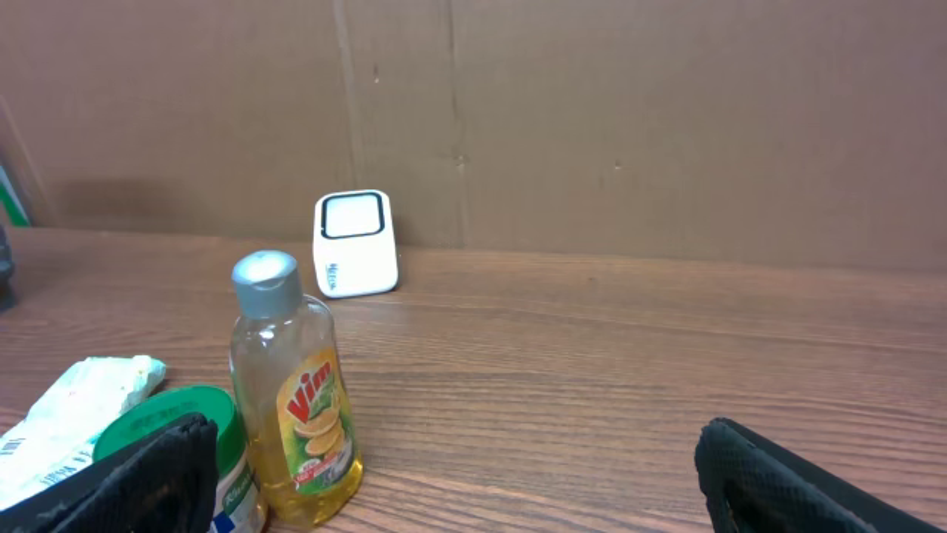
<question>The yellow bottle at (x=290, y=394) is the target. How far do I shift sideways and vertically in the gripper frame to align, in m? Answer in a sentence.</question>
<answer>It's 0.093 m to the left and 0.093 m down in the gripper's frame.</answer>
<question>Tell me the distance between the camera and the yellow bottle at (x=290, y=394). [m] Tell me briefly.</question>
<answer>0.248 m.</answer>
